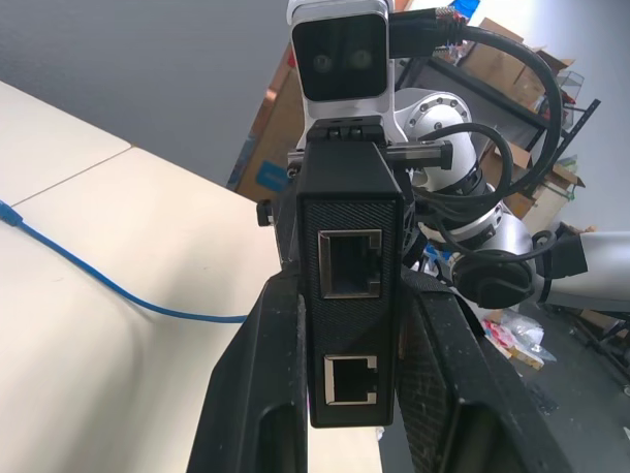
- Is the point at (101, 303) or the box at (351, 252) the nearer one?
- The box at (351, 252).
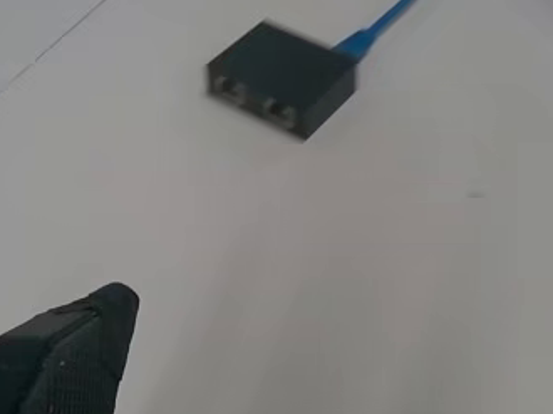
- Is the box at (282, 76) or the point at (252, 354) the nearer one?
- The point at (252, 354).
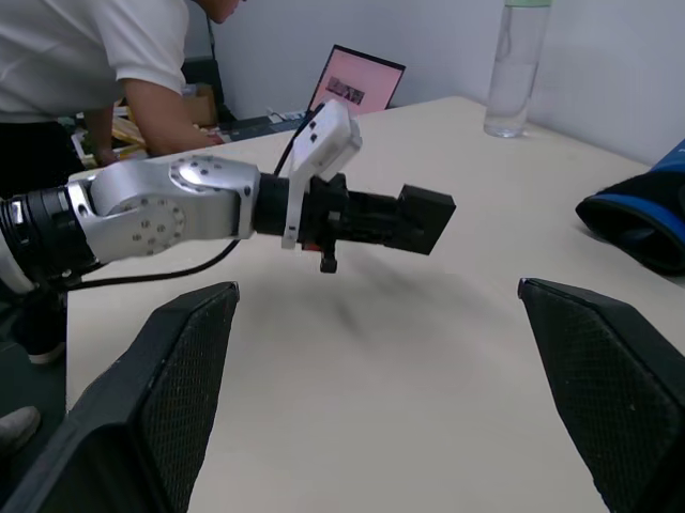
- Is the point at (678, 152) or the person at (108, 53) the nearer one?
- The point at (678, 152).
